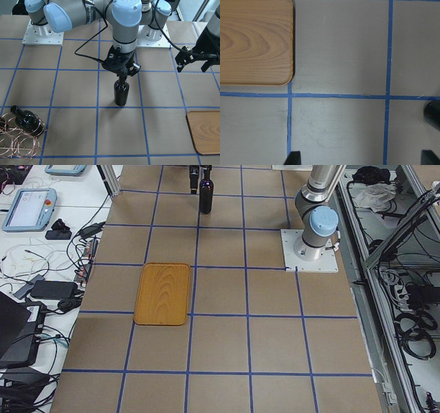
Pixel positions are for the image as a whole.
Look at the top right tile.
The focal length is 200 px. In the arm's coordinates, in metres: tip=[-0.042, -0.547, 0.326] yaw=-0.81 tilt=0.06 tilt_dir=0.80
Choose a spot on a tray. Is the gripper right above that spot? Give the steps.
Tray: at (245, 37)
Spot straight below the gripper: (349, 101)
Offset right in the image ≈ -0.251 m
Offset up in the image ≈ 0.159 m
Image right, in the arm's axes = (cos(yaw), sin(yaw)) = (cos(-0.81), sin(-0.81)) = (0.689, -0.724)
Image up, in the arm's axes = (-sin(yaw), cos(yaw)) = (0.724, 0.689)
Move = offset right × image right + offset up × image up = -0.251 × (0.689, -0.724) + 0.159 × (0.724, 0.689) = (-0.058, 0.291) m
Target = tip + move = (-0.042, -0.547) + (-0.058, 0.291) = (-0.100, -0.256) m
Distance to move = √((-0.058)² + 0.291²) = 0.297 m
Lined up (within 0.02 m)? 0.297 ≥ 0.02, so no
